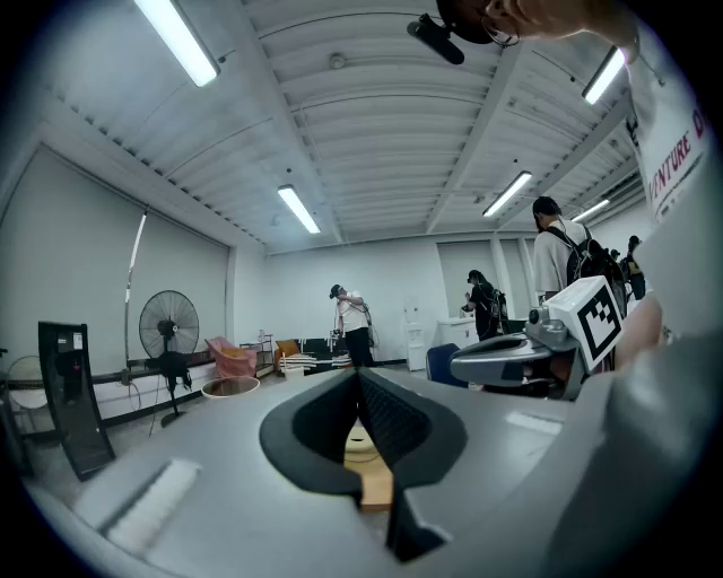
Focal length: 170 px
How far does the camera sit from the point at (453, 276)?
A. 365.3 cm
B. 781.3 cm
A.
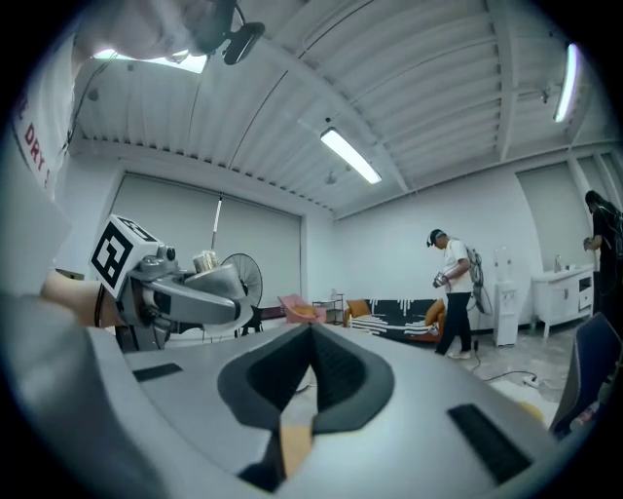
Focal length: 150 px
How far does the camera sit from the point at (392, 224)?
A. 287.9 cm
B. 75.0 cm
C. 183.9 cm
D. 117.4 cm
A.
